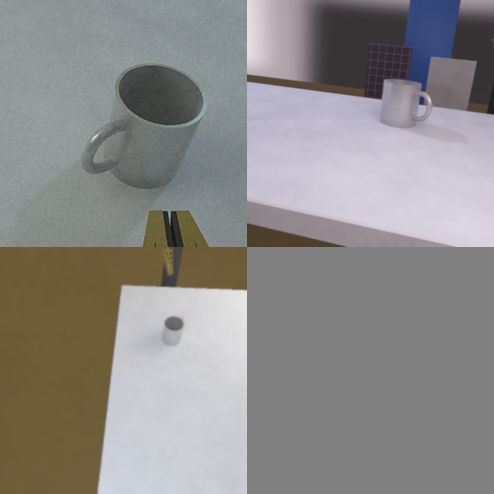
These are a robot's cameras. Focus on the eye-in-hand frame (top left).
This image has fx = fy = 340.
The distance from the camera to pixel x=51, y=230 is 0.276 m.
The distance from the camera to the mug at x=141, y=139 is 0.266 m.
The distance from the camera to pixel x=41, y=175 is 0.309 m.
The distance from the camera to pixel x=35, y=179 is 0.305 m.
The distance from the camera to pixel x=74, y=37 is 0.456 m.
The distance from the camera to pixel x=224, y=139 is 0.372 m.
